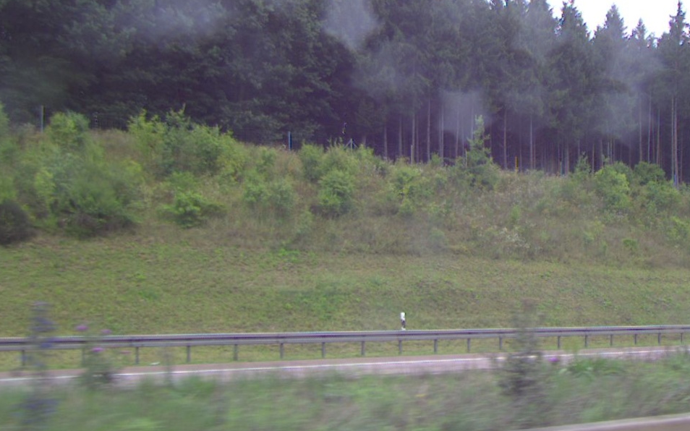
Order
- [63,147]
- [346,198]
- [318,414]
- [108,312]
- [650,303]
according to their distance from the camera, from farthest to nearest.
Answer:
1. [346,198]
2. [650,303]
3. [63,147]
4. [108,312]
5. [318,414]

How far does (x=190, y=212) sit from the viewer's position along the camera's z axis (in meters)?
34.6

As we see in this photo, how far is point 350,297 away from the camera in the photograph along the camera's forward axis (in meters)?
29.6

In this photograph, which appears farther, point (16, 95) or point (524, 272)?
point (16, 95)

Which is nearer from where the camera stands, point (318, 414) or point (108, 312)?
point (318, 414)

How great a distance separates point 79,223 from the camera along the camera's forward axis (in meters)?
30.7

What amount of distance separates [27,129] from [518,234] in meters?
26.7

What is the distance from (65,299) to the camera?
25.5 m

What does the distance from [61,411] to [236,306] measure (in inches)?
947

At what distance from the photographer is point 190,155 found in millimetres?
41734

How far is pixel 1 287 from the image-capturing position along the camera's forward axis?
25.4 m

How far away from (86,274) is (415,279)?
542 inches

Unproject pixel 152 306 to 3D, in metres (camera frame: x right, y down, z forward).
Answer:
(-6.72, 3.13, 26.12)

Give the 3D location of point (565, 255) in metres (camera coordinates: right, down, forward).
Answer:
(12.87, 2.18, 40.25)

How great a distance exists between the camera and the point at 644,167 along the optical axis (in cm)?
6051

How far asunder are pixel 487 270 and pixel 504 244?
4.26 m

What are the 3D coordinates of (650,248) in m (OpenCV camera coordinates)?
(19.91, 1.96, 44.35)

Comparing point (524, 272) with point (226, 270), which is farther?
point (524, 272)

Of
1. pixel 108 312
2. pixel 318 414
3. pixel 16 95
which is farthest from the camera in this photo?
pixel 16 95

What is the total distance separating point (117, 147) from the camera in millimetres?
41035

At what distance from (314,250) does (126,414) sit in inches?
1220

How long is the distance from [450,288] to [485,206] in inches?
538

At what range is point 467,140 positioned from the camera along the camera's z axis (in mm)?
62209
